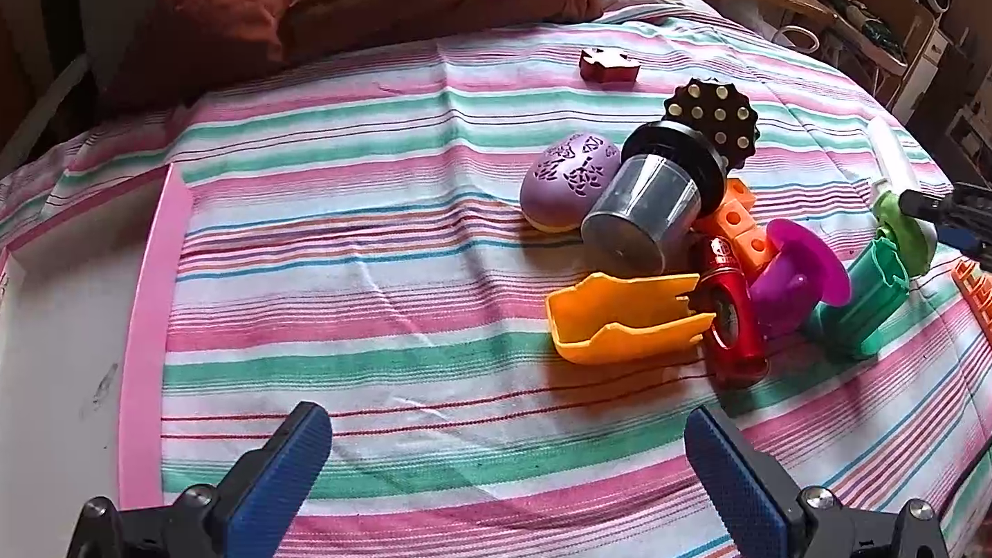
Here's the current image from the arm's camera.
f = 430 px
Input: Pulled directly away from the camera, would the magenta funnel lead the way ahead of the red block near <608, 64>?
Output: no
Input: To tow the silver cup near <649, 213> over to the magenta funnel, which way should the robot drag it, right or left?
Output: right
Input: If the photo is trimmed a little at a time from the top, which of the red block near <608, 64> or the magenta funnel gets cut off first?
Output: the red block
Input: In a depth map coloured red for near and blue for far, would the red block near <608, 64> be redder than the purple egg near <566, 189>?
Output: no
Input: If the magenta funnel were nudged slightly to the right from the camera's view, would the magenta funnel and the red block near <608, 64> end up further apart or closer together?
Output: further apart
